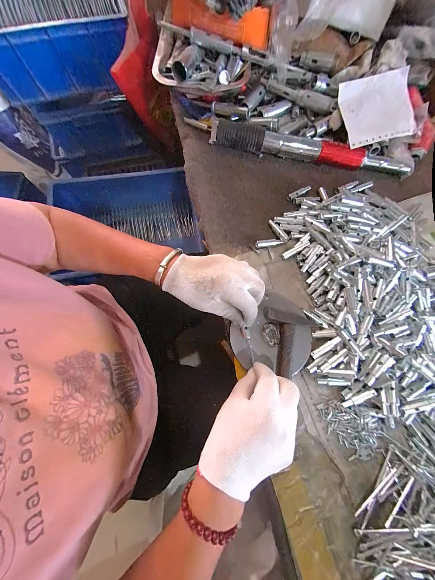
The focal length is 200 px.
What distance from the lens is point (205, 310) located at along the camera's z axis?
0.277 metres

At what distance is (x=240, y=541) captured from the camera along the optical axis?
17.80 inches

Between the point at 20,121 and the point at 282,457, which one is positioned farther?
the point at 20,121

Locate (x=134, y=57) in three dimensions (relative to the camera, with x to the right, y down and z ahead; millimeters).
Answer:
(-188, -527, 456)

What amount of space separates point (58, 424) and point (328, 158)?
56.7cm

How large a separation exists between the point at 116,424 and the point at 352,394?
0.321 meters

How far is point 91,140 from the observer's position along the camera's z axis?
693 millimetres

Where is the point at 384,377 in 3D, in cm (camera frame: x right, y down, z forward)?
(24.0, 12.6, 28.9)

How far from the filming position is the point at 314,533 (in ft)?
0.841

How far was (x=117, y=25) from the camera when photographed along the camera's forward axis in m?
0.472

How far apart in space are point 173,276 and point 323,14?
0.501 meters

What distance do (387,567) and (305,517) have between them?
0.359 ft

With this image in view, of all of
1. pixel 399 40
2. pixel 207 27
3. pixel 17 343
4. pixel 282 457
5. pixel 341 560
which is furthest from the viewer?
pixel 399 40

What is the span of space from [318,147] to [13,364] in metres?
0.542

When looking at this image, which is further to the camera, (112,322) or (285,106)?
(285,106)

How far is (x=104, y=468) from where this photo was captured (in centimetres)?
21.5

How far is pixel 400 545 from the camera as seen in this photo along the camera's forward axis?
25.1 centimetres

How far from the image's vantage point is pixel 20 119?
65.0 centimetres

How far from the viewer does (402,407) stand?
0.928ft

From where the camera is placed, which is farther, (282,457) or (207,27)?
(207,27)

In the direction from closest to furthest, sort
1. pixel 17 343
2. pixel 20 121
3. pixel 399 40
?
pixel 17 343 < pixel 399 40 < pixel 20 121

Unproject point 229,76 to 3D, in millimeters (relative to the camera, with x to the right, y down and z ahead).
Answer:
(23, -399, 376)

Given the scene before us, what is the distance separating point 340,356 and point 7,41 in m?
1.015
